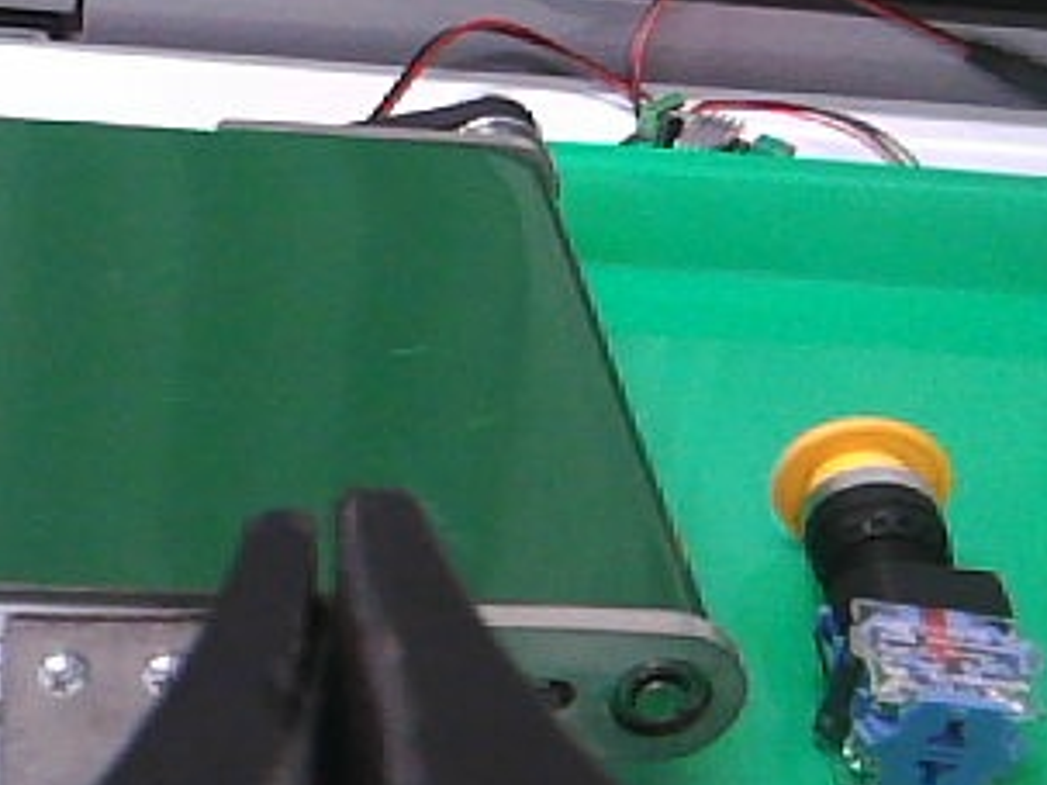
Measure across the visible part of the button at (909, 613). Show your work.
True size ≈ 3.7 cm
Opposite edges: (818, 631), (1008, 595)
Apparent size = √((1008 − 818)² + (631 − 595)²) = 193 px
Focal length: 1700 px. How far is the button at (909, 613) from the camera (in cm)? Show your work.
Distance from the camera = focal length × true size / apparent size = 1700 × 3.7 / 193 = 32.6 cm
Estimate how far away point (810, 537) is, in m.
0.37
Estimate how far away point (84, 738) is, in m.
0.26
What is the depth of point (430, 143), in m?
0.39
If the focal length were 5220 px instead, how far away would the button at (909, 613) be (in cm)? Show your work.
Distance from the camera = focal length × true size / apparent size = 5220 × 3.7 / 193 = 100.1 cm
